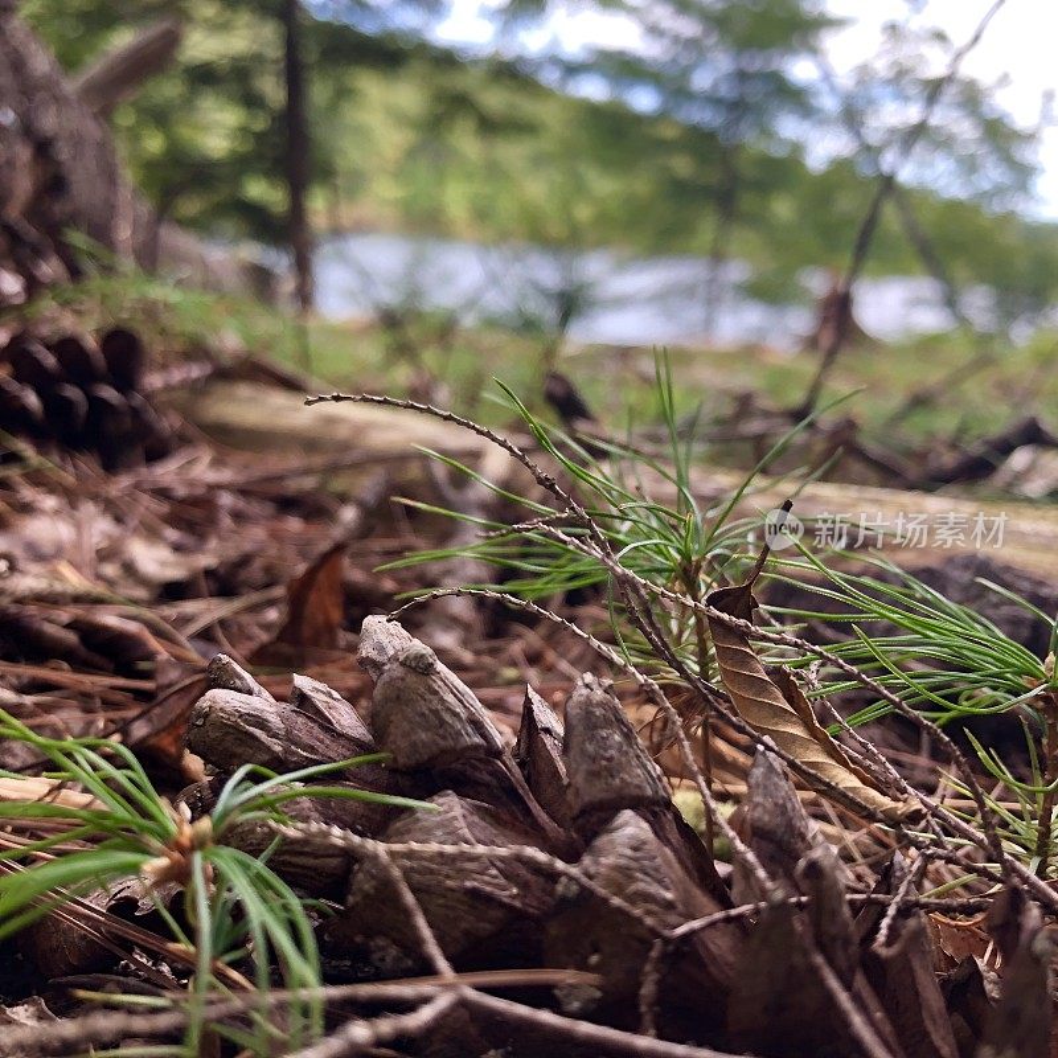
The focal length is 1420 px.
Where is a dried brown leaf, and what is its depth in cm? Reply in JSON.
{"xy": [786, 716], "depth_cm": 24.6}
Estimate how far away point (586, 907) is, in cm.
22.9
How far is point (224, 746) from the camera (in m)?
0.238
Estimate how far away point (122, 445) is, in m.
0.366
